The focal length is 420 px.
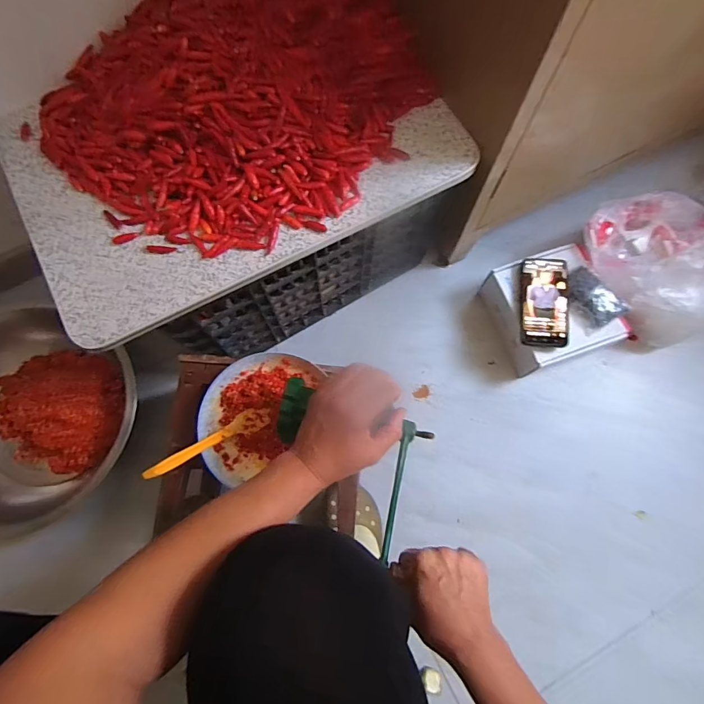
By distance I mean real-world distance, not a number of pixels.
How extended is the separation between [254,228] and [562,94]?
75.0cm

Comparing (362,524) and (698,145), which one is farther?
(698,145)

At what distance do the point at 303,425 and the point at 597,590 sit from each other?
67.1 cm

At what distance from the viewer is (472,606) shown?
1.368 feet

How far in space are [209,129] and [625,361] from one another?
2.761ft

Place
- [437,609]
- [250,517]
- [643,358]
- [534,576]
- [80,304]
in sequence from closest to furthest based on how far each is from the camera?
1. [250,517]
2. [437,609]
3. [80,304]
4. [534,576]
5. [643,358]

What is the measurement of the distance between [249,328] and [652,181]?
923 mm

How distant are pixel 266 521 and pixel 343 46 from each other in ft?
1.96

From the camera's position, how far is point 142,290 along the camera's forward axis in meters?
0.54

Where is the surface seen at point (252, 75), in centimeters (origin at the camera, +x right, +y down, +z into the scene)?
(-12.7, -35.1, 54.0)

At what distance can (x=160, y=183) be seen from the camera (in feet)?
1.84

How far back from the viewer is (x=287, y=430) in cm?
50.2

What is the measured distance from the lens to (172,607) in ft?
1.02

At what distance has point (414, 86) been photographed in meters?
0.63

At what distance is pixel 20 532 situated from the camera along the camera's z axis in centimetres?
71.1

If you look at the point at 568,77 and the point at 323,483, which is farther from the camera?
the point at 568,77

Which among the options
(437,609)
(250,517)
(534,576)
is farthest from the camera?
(534,576)

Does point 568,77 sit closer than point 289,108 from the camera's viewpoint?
No

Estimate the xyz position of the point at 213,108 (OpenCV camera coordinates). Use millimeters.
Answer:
(-176, -310, 541)

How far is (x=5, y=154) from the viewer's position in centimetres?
60.5

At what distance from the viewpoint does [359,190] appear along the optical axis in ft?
1.89

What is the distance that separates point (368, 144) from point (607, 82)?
0.57 metres

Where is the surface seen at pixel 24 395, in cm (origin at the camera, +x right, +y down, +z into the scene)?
(-58.4, 7.8, 75.9)
